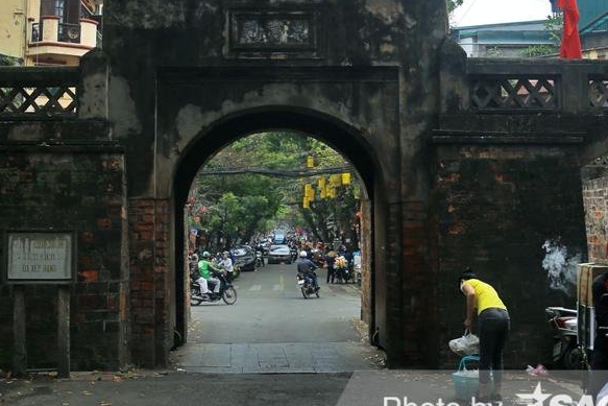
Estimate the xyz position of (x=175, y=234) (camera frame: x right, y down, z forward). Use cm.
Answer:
(-190, 46, 1286)

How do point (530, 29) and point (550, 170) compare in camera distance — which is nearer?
point (550, 170)

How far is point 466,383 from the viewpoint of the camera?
8.25 m

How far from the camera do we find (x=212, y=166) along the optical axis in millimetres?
40066

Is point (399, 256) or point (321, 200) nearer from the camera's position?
point (399, 256)

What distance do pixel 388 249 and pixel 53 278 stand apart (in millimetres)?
4135

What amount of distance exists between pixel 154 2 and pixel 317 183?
26146 millimetres

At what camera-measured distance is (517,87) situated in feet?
35.7

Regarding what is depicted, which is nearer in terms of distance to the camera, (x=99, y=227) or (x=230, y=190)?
(x=99, y=227)

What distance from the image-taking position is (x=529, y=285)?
10.4m

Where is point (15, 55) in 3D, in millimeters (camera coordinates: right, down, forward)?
(-9994, -5081, 29412)

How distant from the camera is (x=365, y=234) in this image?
1608 centimetres

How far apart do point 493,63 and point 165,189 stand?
438 cm

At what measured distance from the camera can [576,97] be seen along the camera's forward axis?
10799mm

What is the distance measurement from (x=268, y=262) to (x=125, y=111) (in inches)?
1645

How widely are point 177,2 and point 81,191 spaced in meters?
2.63

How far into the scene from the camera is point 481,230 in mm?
10407

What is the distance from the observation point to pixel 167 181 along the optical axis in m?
10.7

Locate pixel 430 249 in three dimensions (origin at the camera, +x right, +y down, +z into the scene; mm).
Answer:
(1528, 559, 10710)

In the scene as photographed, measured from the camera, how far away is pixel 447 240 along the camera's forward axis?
10.4m

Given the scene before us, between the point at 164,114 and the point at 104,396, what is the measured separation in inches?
145
